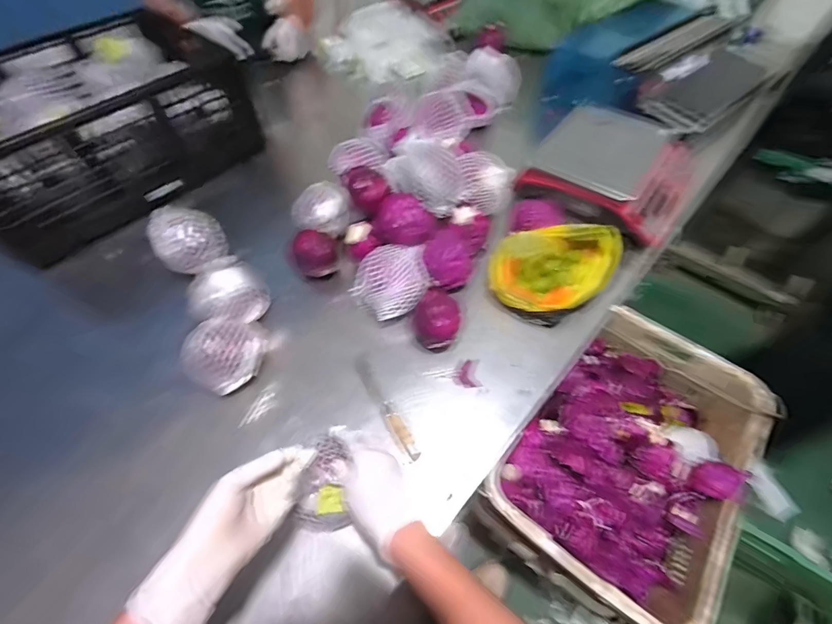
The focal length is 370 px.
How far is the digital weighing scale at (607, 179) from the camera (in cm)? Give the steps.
Endpoints: (543, 139), (682, 201)
Actual size ~ 34.6 cm
Apparent size = sqrt((682 - 543)**2 + (201 - 139)**2) = 152 px
Distance = focal length * actual size / apparent size = 370 * 34.6 / 152 = 84.2 cm
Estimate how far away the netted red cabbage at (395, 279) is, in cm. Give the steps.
Endpoints: (353, 283), (432, 283)
Actual size ~ 14.6 cm
Apparent size = 432 - 353 = 79 px
Distance = focal length * actual size / apparent size = 370 * 14.6 / 79 = 68.4 cm
